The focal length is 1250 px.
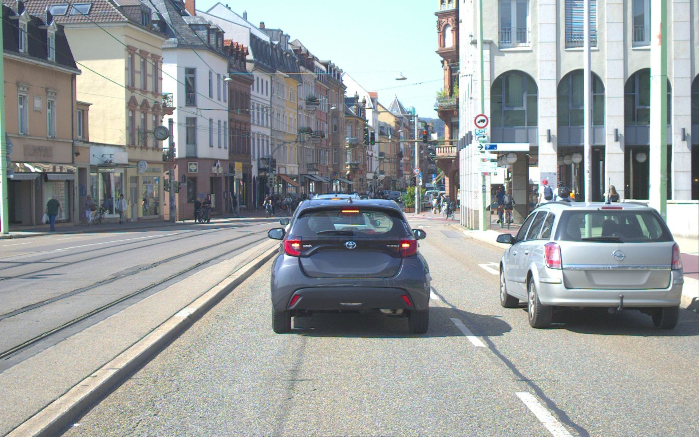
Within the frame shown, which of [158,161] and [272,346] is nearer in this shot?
[272,346]

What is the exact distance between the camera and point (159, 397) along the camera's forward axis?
941 cm

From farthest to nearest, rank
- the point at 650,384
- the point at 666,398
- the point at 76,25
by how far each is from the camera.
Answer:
the point at 76,25 > the point at 650,384 > the point at 666,398

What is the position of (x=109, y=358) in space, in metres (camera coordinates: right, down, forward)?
(-2.10, 1.27, 11.00)

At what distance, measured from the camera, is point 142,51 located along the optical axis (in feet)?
251

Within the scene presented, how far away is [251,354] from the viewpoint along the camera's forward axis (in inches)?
476

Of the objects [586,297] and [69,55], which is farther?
[69,55]

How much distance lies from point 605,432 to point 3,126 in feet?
168

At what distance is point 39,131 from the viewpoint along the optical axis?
6040 cm

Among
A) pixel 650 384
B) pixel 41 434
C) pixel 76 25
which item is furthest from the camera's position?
pixel 76 25

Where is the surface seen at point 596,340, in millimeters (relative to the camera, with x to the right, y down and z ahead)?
(2681, 1347, 13401)

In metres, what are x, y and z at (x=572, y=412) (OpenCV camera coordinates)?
(1.61, 1.41, 8.92)

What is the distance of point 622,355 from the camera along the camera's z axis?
12177 mm

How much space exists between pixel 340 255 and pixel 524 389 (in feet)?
12.5

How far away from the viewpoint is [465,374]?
10.8 metres

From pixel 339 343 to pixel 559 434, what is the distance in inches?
204

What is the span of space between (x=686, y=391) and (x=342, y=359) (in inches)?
130

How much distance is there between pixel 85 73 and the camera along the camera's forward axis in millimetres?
66610

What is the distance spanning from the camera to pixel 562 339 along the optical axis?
13.6 m

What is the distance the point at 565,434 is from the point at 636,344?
5434 mm

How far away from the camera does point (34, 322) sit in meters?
14.5

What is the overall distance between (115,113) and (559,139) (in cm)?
3228

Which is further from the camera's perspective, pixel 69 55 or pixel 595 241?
pixel 69 55
